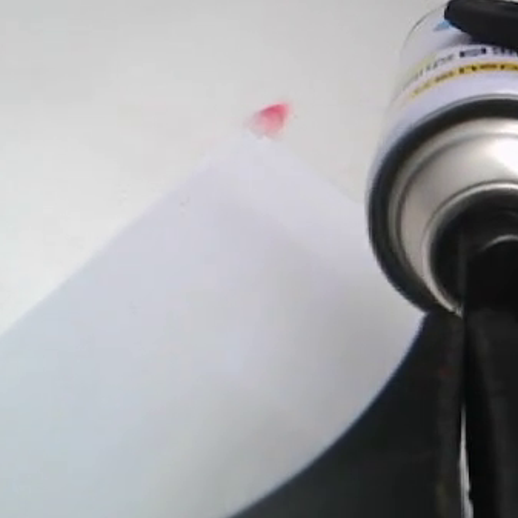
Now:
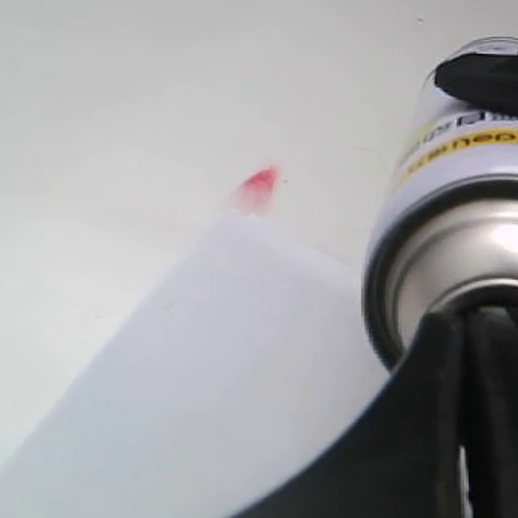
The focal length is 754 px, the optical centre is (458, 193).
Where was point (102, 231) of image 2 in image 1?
[129, 133]
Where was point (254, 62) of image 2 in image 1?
[277, 8]
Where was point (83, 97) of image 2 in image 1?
[120, 14]
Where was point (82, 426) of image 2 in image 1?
[100, 294]
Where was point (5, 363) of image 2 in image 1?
[34, 231]
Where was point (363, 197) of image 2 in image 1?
[365, 141]
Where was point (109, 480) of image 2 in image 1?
[121, 342]
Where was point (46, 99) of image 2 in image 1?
[87, 11]
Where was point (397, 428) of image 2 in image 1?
on the gripper
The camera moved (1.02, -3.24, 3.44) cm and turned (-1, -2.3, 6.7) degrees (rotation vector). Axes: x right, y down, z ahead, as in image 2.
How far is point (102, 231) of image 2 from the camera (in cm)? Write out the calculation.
Match in image 1: (129, 133)
Lens distortion: small
Corrected for the turn = (129, 133) rotated by (1, 2.3, -6.7) degrees = (159, 157)
Parallax in y = 157 - 231 = -74 px
Pixels from centre = 157 - 193 = -36 px
Depth = (focal length × move down - pixels from centre × move ahead) / parallax = (754 × (-3.24) - (-36) × 3.44) / (-74) = (-2442.96 - (-123.84)) / (-74) = -2319.12 / (-74) = 31.3 cm
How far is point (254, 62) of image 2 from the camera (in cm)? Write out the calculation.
Match in image 1: (277, 8)
Lens distortion: small
Corrected for the turn = (277, 8) rotated by (1, 2.3, -6.7) degrees = (287, 16)
Parallax in y = 16 - 62 = -46 px
Pixels from centre = 16 - 193 = -177 px
Depth = (focal length × move down - pixels from centre × move ahead) / parallax = (754 × (-3.24) - (-177) × 3.44) / (-46) = (-2442.96 - (-608.88)) / (-46) = -1834.08 / (-46) = 39.9 cm
